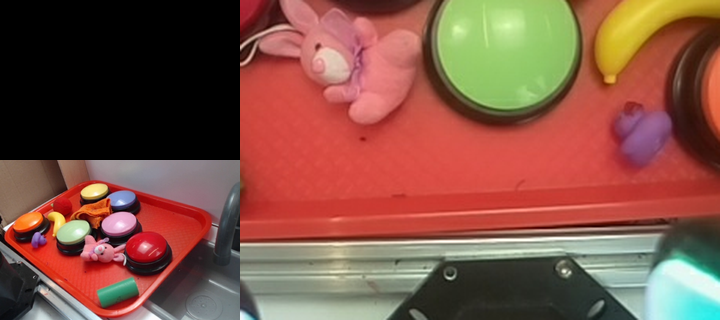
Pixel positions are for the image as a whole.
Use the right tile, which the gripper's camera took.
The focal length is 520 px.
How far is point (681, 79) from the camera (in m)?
0.280
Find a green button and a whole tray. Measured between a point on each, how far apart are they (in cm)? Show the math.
Green button: at (507, 42), depth ≈ 26.4 cm
Whole tray: at (286, 188), depth ≈ 28.6 cm
Gap in the image plane ≈ 14.3 cm
Depth gap = 28.6 − 26.4 = 2.2 cm
Total distance = √(gap in the image plane² + depth gap²) = √(14.3² + 2.2²) = 14.5 cm
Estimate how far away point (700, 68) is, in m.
0.271
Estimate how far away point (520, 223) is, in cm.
27.8
